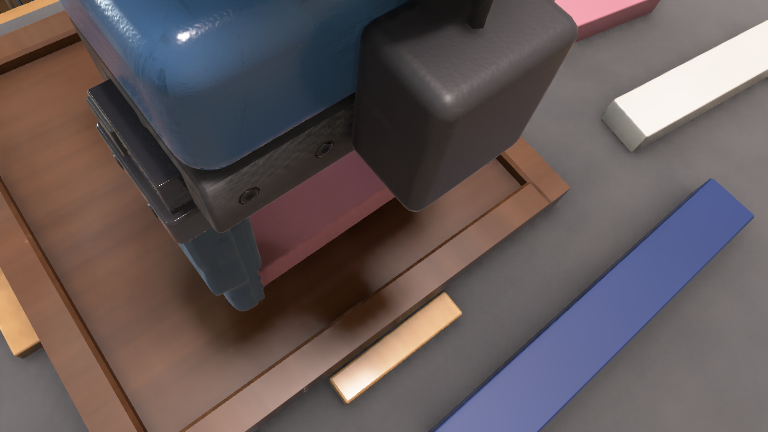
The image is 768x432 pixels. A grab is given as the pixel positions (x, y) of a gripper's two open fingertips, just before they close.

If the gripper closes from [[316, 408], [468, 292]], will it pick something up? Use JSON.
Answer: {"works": true}

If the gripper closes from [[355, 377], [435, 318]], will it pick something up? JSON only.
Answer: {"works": false, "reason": "too_narrow"}

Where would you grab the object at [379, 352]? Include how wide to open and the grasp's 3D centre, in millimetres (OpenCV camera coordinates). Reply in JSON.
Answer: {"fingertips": [[371, 313], [424, 382]], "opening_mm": 35, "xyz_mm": [5, 54, 225]}

